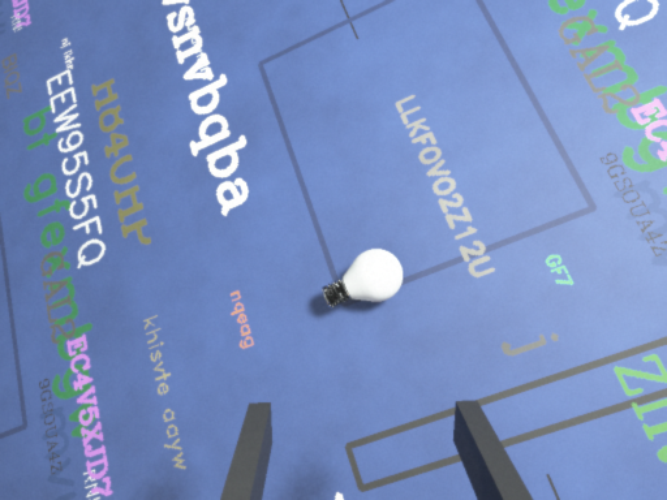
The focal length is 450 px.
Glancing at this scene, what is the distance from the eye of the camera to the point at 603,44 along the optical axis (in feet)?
0.880

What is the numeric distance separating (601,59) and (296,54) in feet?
0.639

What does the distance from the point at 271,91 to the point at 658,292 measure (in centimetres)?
26.6

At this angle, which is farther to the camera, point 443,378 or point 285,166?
point 285,166

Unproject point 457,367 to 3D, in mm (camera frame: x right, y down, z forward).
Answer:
(69, 66, 250)

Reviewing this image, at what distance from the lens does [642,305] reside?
0.235 metres

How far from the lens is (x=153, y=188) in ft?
1.065

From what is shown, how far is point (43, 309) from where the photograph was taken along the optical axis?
32.5 centimetres

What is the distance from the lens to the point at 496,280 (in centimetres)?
25.5

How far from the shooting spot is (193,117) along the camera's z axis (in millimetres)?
329

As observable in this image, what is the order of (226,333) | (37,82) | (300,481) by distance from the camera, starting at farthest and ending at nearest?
(37,82)
(226,333)
(300,481)

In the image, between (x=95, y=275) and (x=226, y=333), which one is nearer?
(x=226, y=333)

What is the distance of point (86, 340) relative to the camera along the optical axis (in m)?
0.311

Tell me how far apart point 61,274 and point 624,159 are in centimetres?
37.7

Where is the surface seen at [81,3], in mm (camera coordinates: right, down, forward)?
(-215, -211, 382)

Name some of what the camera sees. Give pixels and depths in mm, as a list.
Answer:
- bulb (366, 279): 243 mm

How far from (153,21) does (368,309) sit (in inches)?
11.34

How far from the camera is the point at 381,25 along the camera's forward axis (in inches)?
12.11
